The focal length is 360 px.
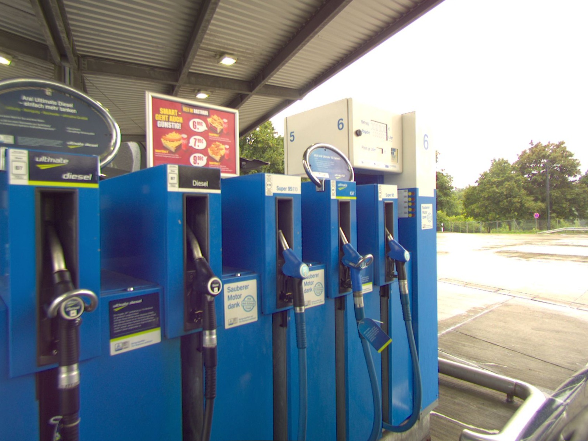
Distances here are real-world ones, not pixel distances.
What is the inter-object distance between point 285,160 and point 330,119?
1.92 ft

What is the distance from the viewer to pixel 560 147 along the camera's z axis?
52537 millimetres

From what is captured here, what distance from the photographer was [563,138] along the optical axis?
54.1 meters

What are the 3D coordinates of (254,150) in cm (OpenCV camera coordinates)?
(-19, -32, 171)

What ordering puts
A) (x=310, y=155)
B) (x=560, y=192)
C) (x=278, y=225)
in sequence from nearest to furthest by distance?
1. (x=310, y=155)
2. (x=278, y=225)
3. (x=560, y=192)

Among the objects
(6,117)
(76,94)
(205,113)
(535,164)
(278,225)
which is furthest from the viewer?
(535,164)

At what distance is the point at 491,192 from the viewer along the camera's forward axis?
5207cm

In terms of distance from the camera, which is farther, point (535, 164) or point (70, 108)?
point (535, 164)

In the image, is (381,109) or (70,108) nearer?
(70,108)

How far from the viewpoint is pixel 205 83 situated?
151 cm

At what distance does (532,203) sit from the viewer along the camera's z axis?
48879 mm

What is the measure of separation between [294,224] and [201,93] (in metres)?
0.89

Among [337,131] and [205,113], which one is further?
[337,131]

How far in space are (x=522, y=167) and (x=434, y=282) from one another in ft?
182

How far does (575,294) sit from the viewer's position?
7554 mm

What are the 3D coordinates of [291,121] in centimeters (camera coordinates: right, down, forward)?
(-2, -58, 224)

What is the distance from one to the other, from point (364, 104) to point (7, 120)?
15.6 meters

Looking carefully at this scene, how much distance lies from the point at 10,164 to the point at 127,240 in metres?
0.78

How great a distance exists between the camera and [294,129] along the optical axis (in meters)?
2.23

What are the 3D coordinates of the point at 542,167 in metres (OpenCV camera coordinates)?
(32.88, -6.80, 50.95)

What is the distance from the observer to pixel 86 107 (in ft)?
3.35

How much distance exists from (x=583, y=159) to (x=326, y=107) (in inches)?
2543

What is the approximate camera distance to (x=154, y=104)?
1.40 metres
